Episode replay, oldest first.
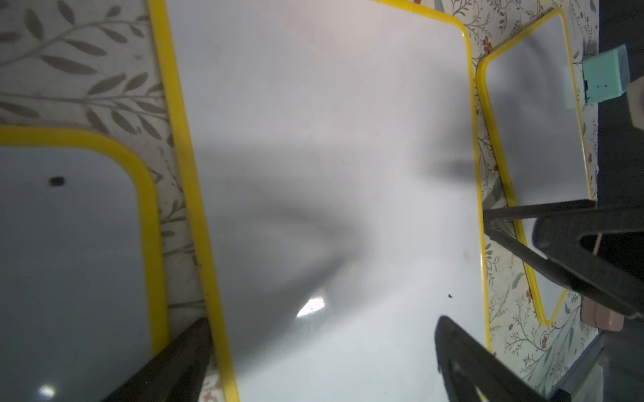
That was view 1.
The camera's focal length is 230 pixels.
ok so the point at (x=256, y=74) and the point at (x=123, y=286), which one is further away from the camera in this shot That would be the point at (x=256, y=74).
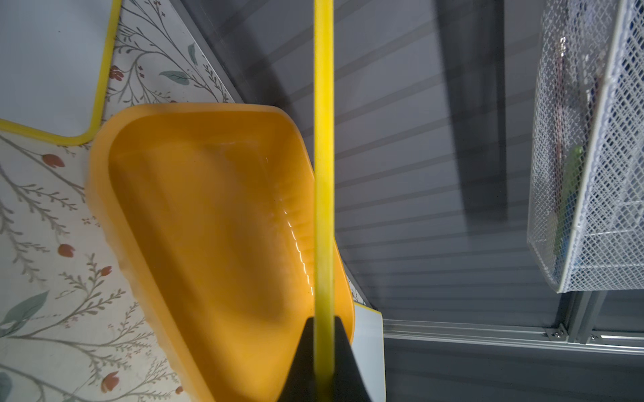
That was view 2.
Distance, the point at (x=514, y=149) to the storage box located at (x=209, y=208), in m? Looks like 0.41 m.
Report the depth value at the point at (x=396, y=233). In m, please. That's 0.48 m.
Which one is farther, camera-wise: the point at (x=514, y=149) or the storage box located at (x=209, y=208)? The point at (x=514, y=149) is further.
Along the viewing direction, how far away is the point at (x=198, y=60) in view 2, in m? Approximately 0.29 m.
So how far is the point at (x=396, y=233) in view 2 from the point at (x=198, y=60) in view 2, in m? About 0.44 m apart.
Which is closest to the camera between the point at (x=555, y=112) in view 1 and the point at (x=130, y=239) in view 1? Pretty sure it's the point at (x=130, y=239) in view 1.
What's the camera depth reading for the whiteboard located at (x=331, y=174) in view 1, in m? The camera is 0.12 m from the whiteboard located at (x=331, y=174) in view 1.
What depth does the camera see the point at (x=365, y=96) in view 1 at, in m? Around 0.13 m.
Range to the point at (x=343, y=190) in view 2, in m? About 0.44 m.
